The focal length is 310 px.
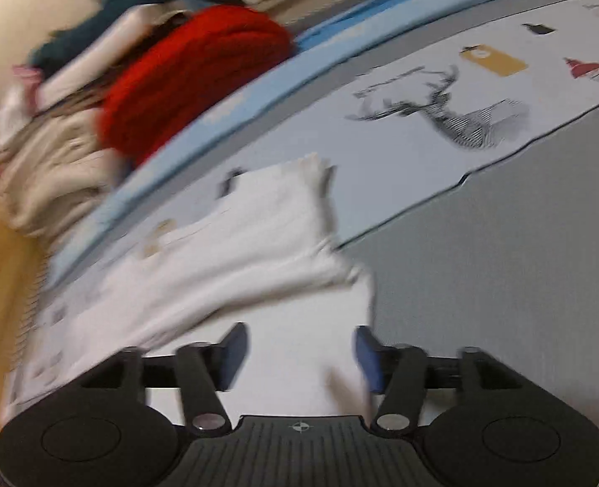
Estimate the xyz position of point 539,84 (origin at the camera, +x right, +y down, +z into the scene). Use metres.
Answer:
(0.281, -0.192, 0.250)

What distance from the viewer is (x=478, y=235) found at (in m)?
0.213

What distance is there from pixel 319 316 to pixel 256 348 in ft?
0.207

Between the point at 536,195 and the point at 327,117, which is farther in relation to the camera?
the point at 327,117

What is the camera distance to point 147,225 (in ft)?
1.839

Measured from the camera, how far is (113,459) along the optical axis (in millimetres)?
39

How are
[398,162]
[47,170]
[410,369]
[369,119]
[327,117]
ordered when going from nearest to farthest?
[410,369]
[398,162]
[369,119]
[327,117]
[47,170]

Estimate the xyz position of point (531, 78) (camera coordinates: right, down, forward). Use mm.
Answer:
(281, -206, 262)

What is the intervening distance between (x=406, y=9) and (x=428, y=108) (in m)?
0.404

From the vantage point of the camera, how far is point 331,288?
25.9 cm

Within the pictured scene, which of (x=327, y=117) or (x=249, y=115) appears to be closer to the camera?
(x=327, y=117)

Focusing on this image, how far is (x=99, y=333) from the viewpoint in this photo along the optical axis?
398 millimetres

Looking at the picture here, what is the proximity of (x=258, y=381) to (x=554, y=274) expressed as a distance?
0.242m

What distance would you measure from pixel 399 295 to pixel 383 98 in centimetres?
28.9

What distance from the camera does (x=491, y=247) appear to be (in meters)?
0.201

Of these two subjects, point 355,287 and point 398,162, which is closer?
point 355,287

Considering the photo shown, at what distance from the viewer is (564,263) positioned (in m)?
0.160

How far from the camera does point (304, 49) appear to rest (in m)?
0.696

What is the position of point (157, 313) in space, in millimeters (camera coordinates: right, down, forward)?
(-172, 83, 343)

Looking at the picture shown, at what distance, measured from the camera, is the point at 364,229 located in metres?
0.277

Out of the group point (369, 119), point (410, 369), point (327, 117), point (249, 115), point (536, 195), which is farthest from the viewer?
point (249, 115)

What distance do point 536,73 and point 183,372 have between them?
45.0 cm

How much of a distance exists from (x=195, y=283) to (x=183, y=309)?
3.2cm
